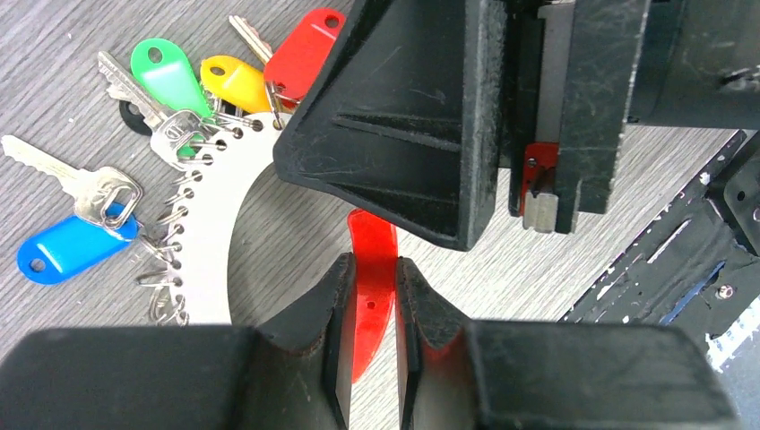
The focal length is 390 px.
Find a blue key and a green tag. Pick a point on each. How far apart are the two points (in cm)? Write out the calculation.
Blue key: pixel (64, 250), depth ≈ 16.1 cm
Green tag: pixel (159, 63), depth ≈ 15.4 cm
Gap across the image ≈ 8.8 cm
Depth gap = 16.1 - 15.4 = 0.7 cm
Total distance = sqrt(gap across the image^2 + depth gap^2) = sqrt(8.8^2 + 0.7^2) = 8.8 cm
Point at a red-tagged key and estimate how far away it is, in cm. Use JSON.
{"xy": [294, 64], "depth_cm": 16.0}
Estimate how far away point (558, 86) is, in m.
0.08
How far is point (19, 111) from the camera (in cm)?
15.3
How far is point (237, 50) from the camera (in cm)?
16.8
